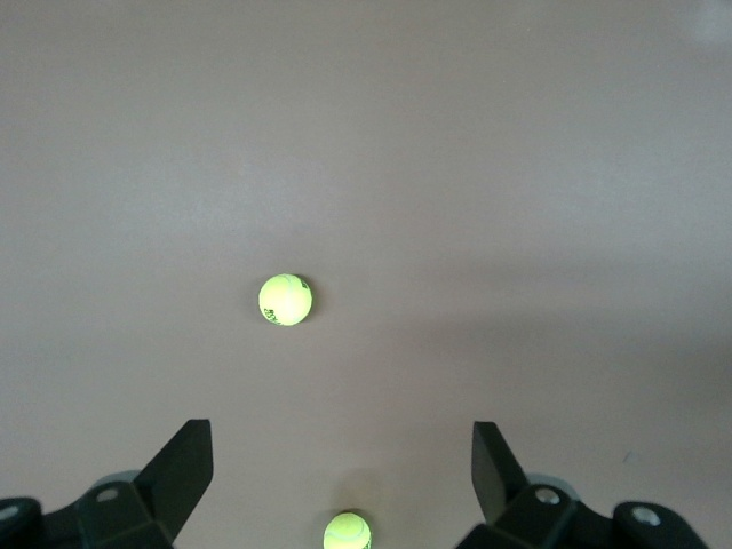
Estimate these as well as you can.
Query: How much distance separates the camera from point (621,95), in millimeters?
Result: 588 mm.
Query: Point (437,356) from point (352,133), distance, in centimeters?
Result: 32.9 cm.
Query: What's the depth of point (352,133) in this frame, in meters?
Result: 0.594 m.
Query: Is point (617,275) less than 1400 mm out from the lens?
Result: Yep.
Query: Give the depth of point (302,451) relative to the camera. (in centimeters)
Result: 64.6 cm.
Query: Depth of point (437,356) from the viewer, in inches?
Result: 24.7 in.
